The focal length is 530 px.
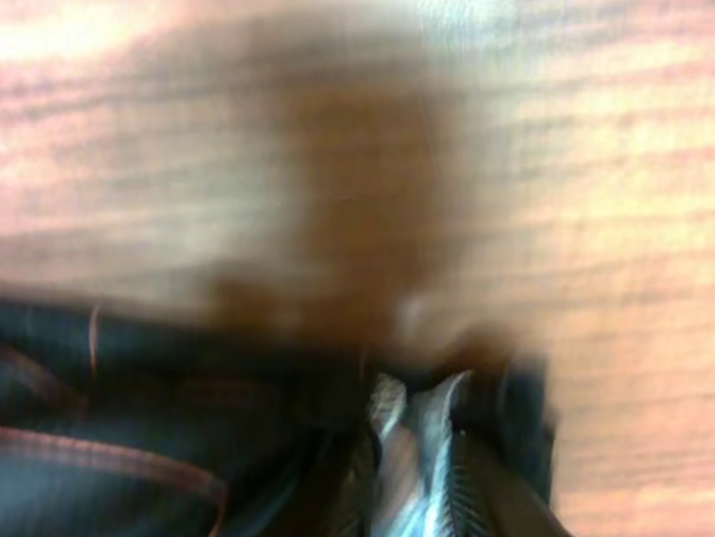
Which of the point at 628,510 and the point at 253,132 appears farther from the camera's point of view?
the point at 628,510

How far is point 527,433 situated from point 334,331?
50 millimetres

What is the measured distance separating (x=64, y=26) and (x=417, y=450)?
0.104m

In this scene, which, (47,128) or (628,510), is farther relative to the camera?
(628,510)

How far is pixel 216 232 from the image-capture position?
10.6 cm

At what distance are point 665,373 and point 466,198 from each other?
0.062 meters

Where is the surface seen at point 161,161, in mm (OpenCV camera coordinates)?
(-36, -20, 102)

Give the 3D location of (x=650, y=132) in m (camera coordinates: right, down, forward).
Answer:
(0.058, -0.027, 0.098)

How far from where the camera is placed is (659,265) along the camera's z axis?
0.348ft

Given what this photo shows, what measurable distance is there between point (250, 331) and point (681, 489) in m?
0.110

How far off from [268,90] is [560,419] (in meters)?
0.094

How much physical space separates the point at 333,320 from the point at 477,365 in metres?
0.033

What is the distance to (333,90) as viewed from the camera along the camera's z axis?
0.098 meters

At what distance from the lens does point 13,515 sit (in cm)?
12.6

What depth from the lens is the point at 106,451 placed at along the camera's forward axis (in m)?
0.122

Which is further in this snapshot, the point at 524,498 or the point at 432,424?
the point at 432,424

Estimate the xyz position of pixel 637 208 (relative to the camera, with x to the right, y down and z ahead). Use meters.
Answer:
(0.058, -0.012, 0.103)

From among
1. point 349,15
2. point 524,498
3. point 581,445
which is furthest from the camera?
point 581,445

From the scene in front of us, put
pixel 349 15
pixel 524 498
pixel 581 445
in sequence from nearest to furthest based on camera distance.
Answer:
pixel 524 498 → pixel 349 15 → pixel 581 445

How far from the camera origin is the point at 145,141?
101 millimetres

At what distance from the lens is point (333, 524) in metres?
0.067

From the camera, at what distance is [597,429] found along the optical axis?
117mm

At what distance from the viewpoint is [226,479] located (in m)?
0.122
